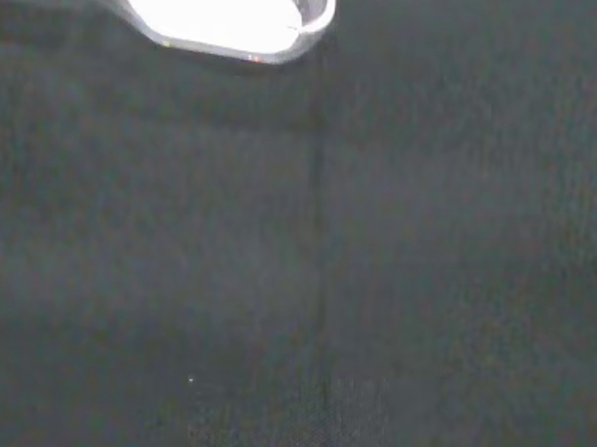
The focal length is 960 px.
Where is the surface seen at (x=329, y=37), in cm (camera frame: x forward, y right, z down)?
(27.8, 0.9, -5.3)

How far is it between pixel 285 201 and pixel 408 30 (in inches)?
2.84

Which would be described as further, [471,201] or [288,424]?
[471,201]

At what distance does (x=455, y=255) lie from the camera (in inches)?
9.95

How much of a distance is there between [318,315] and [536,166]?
0.266ft

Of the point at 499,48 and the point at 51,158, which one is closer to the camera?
the point at 51,158

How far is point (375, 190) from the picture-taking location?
256 millimetres

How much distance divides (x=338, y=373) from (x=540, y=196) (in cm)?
8.1

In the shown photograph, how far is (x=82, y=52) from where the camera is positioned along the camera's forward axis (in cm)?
25.6

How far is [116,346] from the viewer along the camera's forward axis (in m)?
0.22

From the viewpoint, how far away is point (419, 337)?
238 mm

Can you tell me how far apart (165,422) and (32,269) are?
4.8 centimetres

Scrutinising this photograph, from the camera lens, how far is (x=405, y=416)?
8.96 inches

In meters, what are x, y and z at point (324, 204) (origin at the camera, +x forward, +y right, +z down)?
(0.251, 0.007, -0.005)

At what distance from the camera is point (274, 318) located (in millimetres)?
232

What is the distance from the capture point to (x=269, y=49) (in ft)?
0.87

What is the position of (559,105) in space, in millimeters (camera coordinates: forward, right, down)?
(285, 75, -34)

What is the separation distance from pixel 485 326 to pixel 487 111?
0.07 meters

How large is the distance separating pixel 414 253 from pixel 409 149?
1.26 inches

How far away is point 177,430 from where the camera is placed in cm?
21.3
